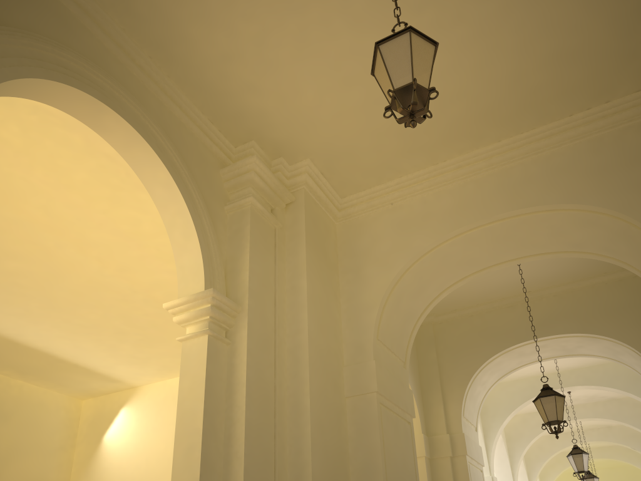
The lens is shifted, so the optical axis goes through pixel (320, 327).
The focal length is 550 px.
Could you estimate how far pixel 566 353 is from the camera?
11.5 meters

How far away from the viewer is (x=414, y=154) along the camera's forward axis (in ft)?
24.3

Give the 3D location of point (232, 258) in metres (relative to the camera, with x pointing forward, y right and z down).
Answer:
(6.57, -1.05, -0.83)

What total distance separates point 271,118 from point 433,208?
2.51m

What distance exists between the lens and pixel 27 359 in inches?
535

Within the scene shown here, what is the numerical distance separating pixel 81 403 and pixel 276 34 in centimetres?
1375

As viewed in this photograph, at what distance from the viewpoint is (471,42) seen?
19.4 ft

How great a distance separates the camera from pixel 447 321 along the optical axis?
11835mm

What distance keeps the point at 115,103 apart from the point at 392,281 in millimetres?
4008

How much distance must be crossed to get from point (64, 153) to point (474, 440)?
919 centimetres

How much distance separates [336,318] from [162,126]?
127 inches

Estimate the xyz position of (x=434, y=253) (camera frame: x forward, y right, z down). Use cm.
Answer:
(763, 158, -103)

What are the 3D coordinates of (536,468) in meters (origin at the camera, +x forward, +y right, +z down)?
(21.85, 8.62, 5.58)

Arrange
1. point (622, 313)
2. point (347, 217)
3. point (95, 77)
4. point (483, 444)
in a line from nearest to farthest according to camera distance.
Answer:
point (95, 77) → point (347, 217) → point (622, 313) → point (483, 444)

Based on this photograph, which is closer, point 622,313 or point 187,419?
point 187,419

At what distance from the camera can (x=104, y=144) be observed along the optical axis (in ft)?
23.6

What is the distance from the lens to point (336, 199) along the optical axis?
8113mm

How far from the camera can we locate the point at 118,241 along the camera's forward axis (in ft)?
30.1

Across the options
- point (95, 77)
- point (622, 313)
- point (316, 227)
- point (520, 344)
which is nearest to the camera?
point (95, 77)

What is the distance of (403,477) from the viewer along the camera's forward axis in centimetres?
717

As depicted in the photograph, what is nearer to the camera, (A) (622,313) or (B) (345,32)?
(B) (345,32)

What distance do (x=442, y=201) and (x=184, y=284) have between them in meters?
3.74
